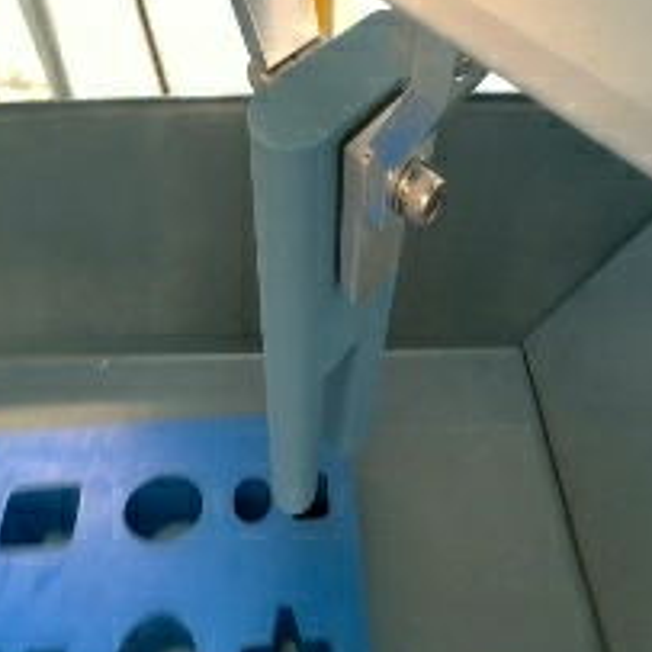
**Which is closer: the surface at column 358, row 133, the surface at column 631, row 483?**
The surface at column 358, row 133.

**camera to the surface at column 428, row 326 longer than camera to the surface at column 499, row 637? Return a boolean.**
True

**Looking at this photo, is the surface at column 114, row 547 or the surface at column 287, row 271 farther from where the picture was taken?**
The surface at column 114, row 547.

